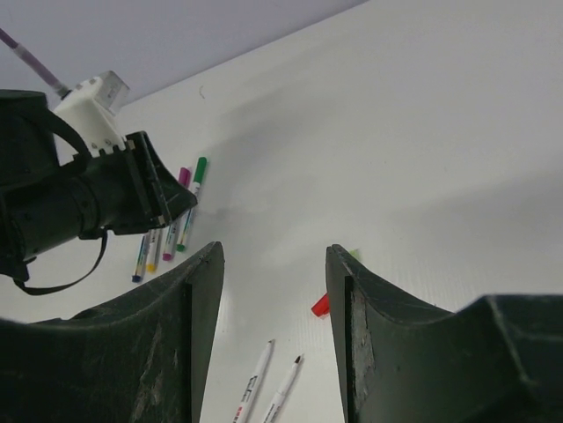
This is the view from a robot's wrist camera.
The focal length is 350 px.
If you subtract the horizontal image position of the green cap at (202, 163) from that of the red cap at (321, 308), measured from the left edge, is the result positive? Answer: yes
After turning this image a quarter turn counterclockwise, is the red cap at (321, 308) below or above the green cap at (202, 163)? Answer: above
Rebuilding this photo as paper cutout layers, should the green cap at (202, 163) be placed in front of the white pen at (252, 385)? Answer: no
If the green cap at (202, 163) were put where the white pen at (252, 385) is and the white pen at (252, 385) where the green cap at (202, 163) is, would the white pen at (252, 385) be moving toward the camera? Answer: no
